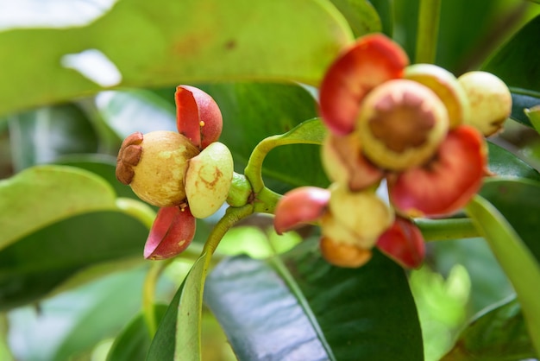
Query: Range to the red sepal near x=170, y=233?
A) 251 millimetres B) 135 millimetres C) 72 millimetres
Result: A
Query: How long is the reddish petal near x=358, y=79 please?
Result: 22 millimetres
Query: Would the unripe green fruit near x=401, y=124 go between two walls 30 millimetres apart?
A) No B) Yes
Result: B
Query: Kindly provide the distance between the reddish petal near x=358, y=79 and the unripe green fruit near x=401, y=124.
A) 26 millimetres B) 14 millimetres
Result: B
